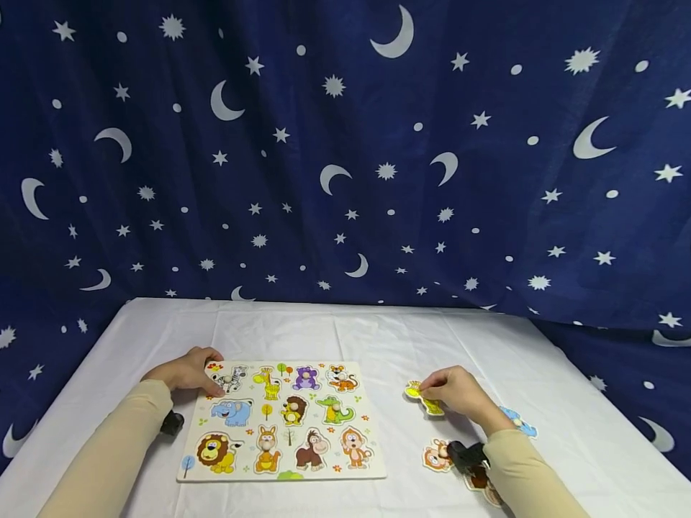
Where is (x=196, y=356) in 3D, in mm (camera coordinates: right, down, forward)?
(-262, 191, 553)

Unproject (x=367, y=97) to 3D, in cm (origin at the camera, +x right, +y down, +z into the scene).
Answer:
(3.3, -27.9, 52.5)

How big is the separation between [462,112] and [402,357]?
518 mm

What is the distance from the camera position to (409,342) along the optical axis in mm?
755

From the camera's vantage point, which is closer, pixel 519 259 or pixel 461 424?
pixel 461 424

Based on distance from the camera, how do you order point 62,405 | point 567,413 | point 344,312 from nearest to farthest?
point 62,405, point 567,413, point 344,312

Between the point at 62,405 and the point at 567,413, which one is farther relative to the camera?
the point at 567,413

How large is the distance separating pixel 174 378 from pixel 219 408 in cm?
11.4

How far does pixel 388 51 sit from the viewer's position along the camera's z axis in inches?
19.68

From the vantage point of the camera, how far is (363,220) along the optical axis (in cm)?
68.6

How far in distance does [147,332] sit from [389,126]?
25.51 inches

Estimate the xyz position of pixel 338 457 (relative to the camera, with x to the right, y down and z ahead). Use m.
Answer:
(-0.013, 0.332, 0.500)

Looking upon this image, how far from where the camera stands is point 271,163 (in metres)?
0.603

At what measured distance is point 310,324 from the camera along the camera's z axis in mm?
763

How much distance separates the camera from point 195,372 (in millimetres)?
517

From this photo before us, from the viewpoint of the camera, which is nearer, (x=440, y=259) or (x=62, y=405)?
(x=62, y=405)

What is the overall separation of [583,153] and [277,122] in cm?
48.0

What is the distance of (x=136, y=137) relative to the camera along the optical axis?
1.774ft

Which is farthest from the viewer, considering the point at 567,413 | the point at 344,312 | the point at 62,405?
the point at 344,312

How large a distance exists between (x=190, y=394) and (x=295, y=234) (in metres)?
0.389

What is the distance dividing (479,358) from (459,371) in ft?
0.654

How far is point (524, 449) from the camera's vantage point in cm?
45.4

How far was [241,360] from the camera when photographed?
0.628 m
